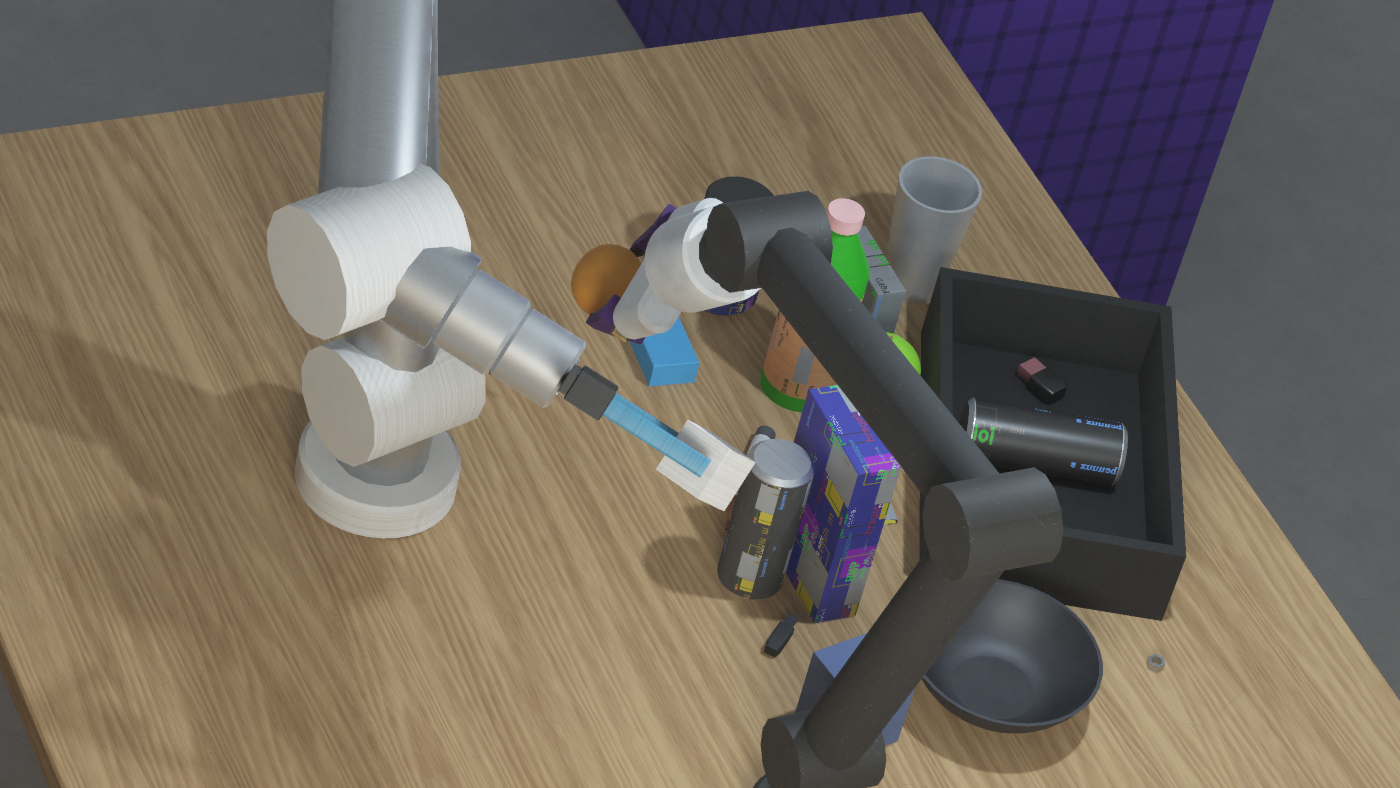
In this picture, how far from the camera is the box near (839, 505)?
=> 321 cm
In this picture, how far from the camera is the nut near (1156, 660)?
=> 332 cm
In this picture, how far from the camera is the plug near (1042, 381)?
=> 351 cm
